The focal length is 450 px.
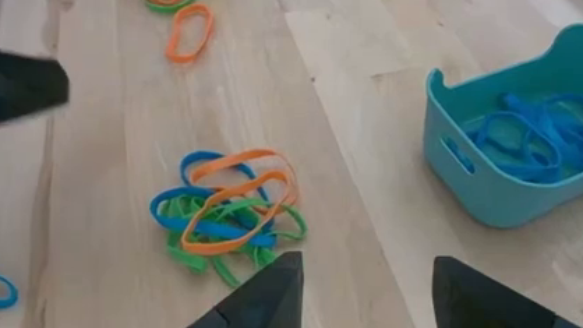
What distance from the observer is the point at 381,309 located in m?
0.240

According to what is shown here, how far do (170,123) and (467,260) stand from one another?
0.220 meters

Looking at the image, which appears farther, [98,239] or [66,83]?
[98,239]

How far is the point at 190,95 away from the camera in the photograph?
1.144 feet

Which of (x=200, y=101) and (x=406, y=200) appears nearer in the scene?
(x=406, y=200)

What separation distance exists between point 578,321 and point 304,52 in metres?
0.274

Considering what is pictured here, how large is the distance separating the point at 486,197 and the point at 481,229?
33mm

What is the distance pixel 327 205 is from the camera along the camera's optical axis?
0.930 ft

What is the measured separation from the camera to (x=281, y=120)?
0.331 m

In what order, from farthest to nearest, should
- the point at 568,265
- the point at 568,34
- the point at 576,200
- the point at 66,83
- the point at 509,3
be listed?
the point at 509,3, the point at 568,34, the point at 576,200, the point at 568,265, the point at 66,83

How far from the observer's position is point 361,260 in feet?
0.849

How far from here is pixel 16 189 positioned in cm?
29.8

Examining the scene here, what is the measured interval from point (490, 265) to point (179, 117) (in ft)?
0.759

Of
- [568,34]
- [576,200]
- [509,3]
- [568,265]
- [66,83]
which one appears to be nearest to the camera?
[66,83]

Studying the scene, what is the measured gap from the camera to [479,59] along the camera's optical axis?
37.2 centimetres

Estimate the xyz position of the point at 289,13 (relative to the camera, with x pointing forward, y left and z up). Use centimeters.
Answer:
(41.4, 0.1, 13.4)

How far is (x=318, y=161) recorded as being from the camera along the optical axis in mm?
307

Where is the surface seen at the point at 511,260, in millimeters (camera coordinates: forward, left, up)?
(256, -131, -57)

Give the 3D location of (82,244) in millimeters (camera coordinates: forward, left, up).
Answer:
(271, 121, -48)

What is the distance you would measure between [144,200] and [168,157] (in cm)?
3.6

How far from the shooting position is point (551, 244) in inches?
10.30

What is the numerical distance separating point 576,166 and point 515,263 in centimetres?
8.6

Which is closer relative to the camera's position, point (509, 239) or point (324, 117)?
point (509, 239)
